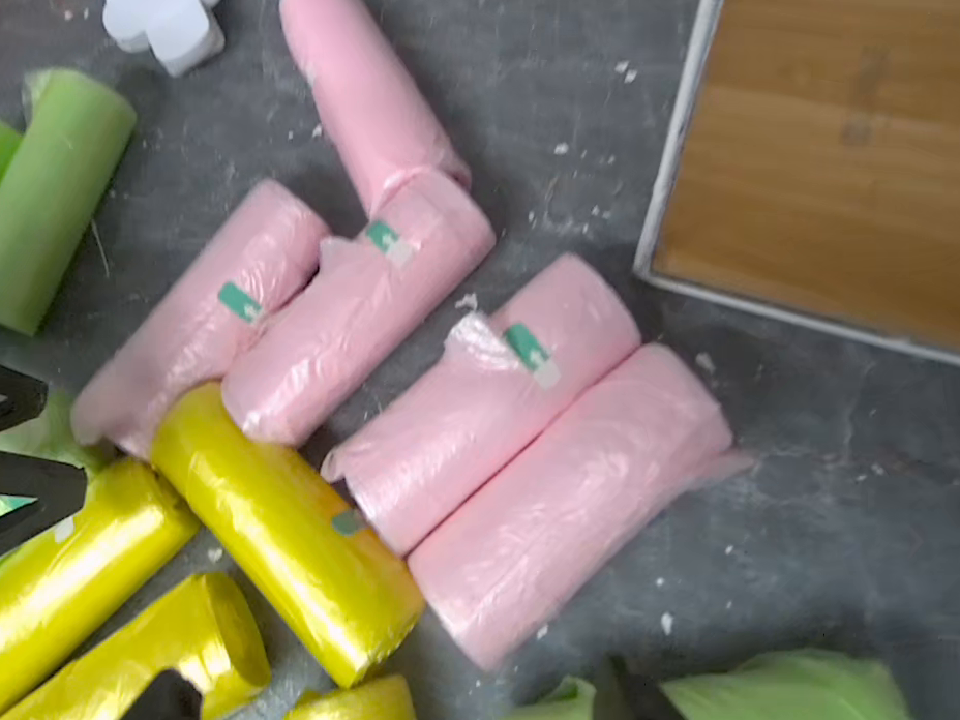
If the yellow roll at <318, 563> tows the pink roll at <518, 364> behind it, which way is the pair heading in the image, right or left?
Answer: Left
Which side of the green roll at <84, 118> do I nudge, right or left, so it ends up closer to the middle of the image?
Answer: Left
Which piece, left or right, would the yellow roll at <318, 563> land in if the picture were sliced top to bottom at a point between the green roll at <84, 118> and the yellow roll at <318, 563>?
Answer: Right
